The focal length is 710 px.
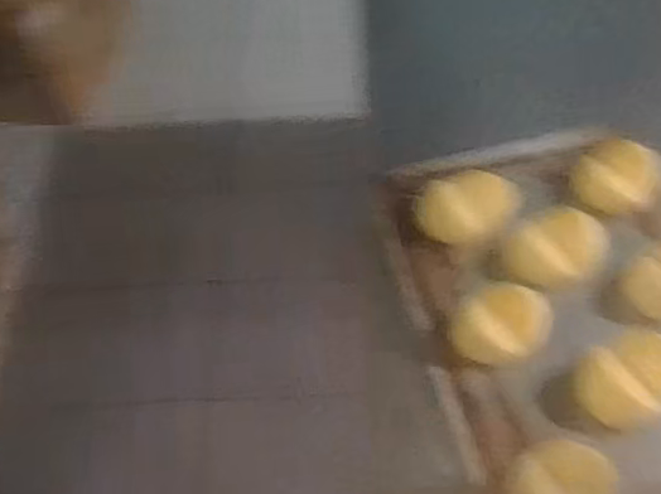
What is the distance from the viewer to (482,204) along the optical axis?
0.743 metres

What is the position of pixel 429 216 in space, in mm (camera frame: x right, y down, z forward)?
(106, -33, 762)

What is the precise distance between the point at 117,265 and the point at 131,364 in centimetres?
25.4

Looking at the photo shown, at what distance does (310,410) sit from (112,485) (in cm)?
47.9

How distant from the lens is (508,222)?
0.726 meters

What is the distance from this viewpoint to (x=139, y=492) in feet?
5.280

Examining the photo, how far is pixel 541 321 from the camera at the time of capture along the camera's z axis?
666 mm

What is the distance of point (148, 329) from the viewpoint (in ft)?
5.860

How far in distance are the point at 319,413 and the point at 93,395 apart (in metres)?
0.536

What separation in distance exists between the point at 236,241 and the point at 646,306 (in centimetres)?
135.4

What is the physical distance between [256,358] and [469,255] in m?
1.142

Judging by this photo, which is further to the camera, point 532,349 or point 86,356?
point 86,356

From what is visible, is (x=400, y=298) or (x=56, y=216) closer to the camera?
(x=400, y=298)

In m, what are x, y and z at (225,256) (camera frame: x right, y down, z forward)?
(-0.282, 0.025, 1.911)

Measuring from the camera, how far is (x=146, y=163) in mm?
1826

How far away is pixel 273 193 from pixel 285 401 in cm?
56.3

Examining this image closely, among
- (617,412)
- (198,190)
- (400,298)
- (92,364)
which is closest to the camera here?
(617,412)

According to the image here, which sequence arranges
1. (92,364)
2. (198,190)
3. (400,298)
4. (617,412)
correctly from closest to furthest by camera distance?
(617,412)
(400,298)
(92,364)
(198,190)

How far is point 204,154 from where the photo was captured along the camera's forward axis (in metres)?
1.907

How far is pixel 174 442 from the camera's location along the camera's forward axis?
166.3 cm

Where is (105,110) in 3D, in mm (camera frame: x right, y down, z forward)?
(-625, -380, 1981)

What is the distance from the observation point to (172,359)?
1.757m
